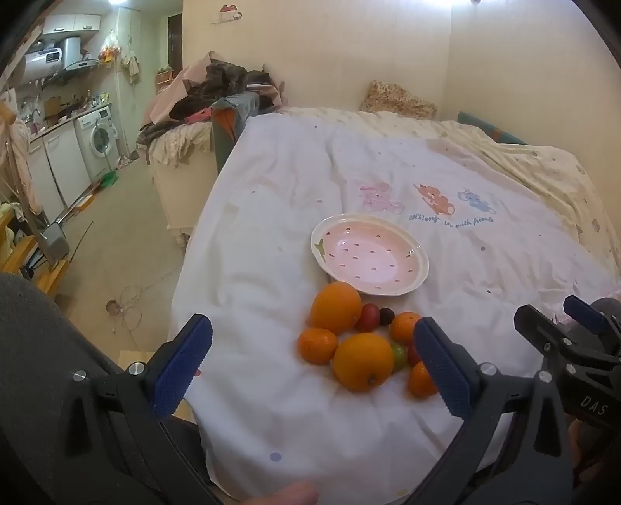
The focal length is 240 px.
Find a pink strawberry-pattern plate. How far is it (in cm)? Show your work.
Location: (372, 255)
Edge pixels: (315, 227), (424, 281)
Size in the image = sqrt((424 - 315)**2 + (281 - 227)**2) = 122 px
Real size ~ 19.9 cm
Distance from the camera = focal length * real size / size in the image = 240 * 19.9 / 122 = 39.1 cm
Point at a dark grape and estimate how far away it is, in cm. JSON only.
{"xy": [387, 316], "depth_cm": 29.0}
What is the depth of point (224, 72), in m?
0.70
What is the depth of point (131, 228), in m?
1.19
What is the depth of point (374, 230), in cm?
44.7
